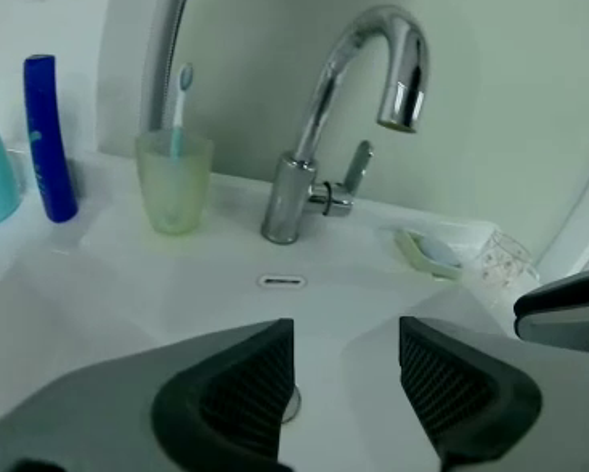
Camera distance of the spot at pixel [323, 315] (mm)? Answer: Somewhere near 268 millimetres.
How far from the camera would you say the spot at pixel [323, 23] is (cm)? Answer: Roughly 31 centimetres.
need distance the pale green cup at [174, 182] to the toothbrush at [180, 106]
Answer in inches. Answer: Just about 4 inches.
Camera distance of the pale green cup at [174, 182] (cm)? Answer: Its depth is about 23 centimetres.
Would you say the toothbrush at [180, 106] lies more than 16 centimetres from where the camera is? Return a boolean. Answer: true
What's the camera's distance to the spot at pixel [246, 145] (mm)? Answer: 440 millimetres, roughly.
